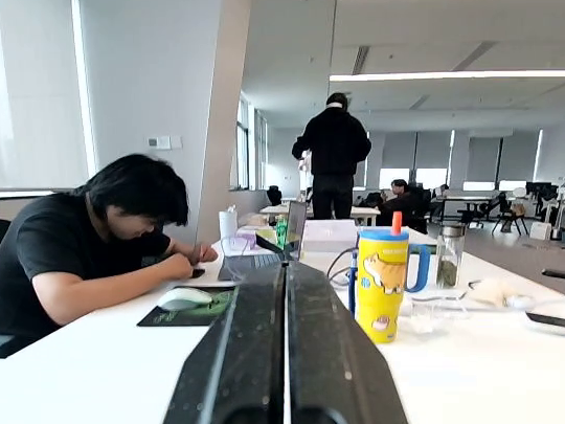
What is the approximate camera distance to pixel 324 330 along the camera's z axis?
6.1 cm

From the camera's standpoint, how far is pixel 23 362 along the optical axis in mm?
488

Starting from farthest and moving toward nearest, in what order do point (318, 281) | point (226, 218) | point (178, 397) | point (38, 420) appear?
point (226, 218) → point (38, 420) → point (318, 281) → point (178, 397)

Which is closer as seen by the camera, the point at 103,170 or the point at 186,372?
the point at 186,372

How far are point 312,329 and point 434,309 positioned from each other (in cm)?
75.6

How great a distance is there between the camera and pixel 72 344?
55.0 centimetres

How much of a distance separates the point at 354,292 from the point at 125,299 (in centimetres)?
55.2

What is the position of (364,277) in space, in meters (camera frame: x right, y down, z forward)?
(0.146, 0.117, 0.551)

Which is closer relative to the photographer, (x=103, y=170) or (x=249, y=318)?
(x=249, y=318)

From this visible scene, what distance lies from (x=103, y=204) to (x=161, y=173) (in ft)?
0.584

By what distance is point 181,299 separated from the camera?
2.347ft

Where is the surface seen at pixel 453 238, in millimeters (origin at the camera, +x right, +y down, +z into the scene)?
(464, 73, 861)

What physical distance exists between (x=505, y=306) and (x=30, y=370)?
3.111ft

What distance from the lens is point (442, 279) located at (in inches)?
34.59

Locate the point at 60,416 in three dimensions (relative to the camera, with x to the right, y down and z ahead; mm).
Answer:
(-279, 255, 369)

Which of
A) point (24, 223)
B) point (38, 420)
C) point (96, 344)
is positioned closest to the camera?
point (38, 420)

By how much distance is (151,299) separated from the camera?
769 millimetres

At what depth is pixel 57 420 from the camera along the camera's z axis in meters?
0.360

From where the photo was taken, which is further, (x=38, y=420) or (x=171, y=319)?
(x=171, y=319)

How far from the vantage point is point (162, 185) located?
0.918 m

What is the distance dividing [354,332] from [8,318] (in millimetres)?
1031

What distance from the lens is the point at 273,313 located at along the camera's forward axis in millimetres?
66

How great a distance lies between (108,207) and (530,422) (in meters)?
0.971
